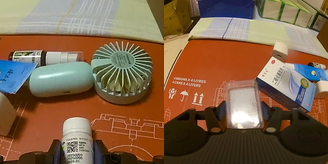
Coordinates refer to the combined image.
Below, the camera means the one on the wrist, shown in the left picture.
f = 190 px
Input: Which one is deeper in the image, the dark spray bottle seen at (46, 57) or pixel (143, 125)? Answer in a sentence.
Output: As for pixel (143, 125) and the dark spray bottle seen at (46, 57), the farther away is the dark spray bottle seen at (46, 57).
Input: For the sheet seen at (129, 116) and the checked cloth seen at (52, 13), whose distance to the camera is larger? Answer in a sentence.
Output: In terms of distance to the camera, between the sheet seen at (129, 116) and the checked cloth seen at (52, 13) the larger belongs to the checked cloth.
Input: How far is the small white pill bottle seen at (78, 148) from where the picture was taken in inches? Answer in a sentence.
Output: Looking through the camera, the small white pill bottle seen at (78, 148) is about 5 in away.
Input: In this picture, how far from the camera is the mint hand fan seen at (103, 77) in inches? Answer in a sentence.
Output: Measured from the camera, the mint hand fan seen at (103, 77) is 7 in away.
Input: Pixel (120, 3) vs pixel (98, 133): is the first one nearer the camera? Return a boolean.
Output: False
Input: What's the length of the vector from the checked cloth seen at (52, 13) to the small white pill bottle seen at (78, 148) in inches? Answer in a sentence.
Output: The vector from the checked cloth seen at (52, 13) to the small white pill bottle seen at (78, 148) has a length of 10 in.
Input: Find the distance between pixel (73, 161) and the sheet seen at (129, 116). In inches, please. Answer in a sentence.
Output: Pixel (73, 161) and the sheet seen at (129, 116) sit about 3 in from each other.
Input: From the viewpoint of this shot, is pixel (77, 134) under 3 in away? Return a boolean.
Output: False
